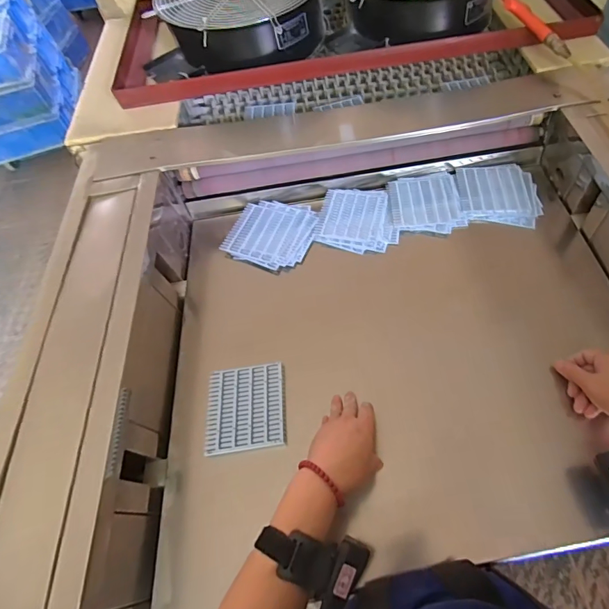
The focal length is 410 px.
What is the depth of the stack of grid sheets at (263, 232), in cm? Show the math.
Edges: (223, 239), (313, 239)
True size ≈ 16.1 cm
Size in pixels = 313 - 223 = 90 px
Distance from the camera = focal length · true size / size in pixels = 410 · 16.1 / 90 = 73.3 cm
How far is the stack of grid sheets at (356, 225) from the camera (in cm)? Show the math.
Edges: (314, 233), (398, 233)
True size ≈ 15.4 cm
Size in pixels = 398 - 314 = 84 px
Distance from the camera = focal length · true size / size in pixels = 410 · 15.4 / 84 = 75.2 cm
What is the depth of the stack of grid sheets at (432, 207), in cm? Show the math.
Edges: (390, 203), (460, 203)
True size ≈ 13.0 cm
Size in pixels = 460 - 390 = 70 px
Distance from the camera = focal length · true size / size in pixels = 410 · 13.0 / 70 = 76.1 cm
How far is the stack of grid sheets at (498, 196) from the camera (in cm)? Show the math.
Edges: (458, 195), (538, 195)
True size ≈ 14.8 cm
Size in pixels = 538 - 458 = 80 px
Distance from the camera = focal length · true size / size in pixels = 410 · 14.8 / 80 = 75.8 cm
